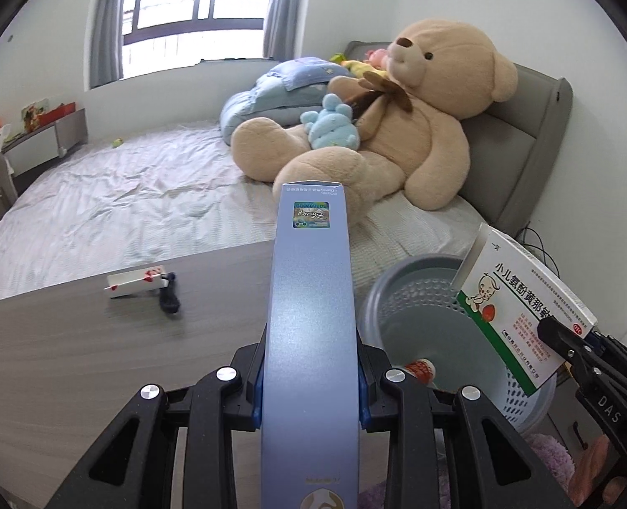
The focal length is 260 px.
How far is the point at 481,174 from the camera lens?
2.412 feet

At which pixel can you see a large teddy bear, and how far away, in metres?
(415, 121), 0.703 metres

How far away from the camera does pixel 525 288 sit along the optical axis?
0.147 m

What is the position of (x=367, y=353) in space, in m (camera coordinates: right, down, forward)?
(0.020, 0.037, 0.089)

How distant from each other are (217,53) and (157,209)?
62.29 inches

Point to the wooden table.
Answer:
(81,350)

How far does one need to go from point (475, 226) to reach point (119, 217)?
1.026 metres

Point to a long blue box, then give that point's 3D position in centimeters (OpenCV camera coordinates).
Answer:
[311,308], at (-0.1, 1.9, 8.6)

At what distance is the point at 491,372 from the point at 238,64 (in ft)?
6.139

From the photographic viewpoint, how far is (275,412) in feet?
0.222

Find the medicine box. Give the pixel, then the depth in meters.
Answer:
(515, 317), 0.150 meters

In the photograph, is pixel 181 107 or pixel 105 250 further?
pixel 181 107

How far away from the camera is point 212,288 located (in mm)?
272

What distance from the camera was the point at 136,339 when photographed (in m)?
0.205

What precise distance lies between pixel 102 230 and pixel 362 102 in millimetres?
885

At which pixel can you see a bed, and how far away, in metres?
(123, 200), 0.574 metres

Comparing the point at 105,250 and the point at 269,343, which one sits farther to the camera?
the point at 105,250

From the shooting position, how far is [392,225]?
2.048ft

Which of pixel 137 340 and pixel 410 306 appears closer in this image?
pixel 137 340

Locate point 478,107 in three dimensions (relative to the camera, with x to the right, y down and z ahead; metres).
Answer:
(0.534, -0.480, 0.599)

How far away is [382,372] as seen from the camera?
0.081 metres

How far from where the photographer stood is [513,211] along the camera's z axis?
2.193ft
